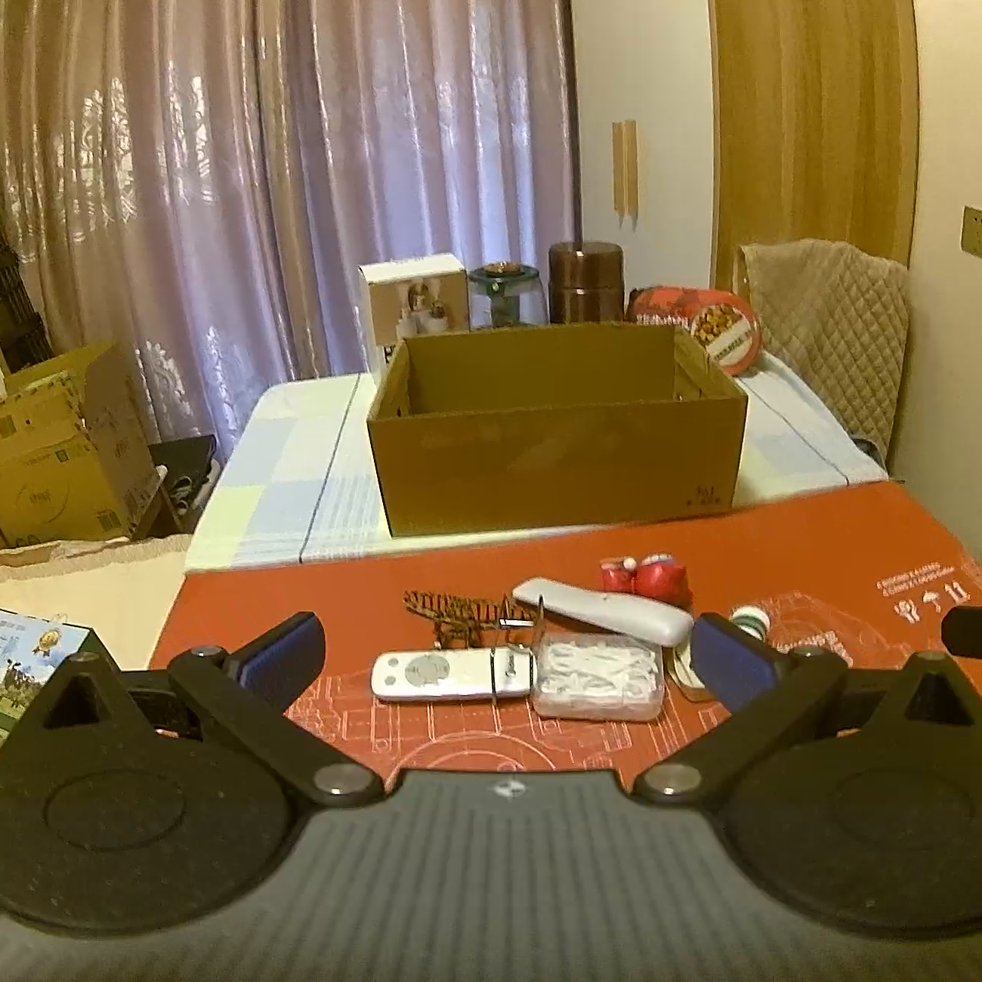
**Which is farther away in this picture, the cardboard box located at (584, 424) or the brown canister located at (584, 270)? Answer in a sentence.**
Given the cardboard box located at (584, 424) and the brown canister located at (584, 270), the farther one from the lens is the brown canister.

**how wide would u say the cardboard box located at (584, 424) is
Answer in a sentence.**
The width across the cardboard box located at (584, 424) works out to 0.327 m.

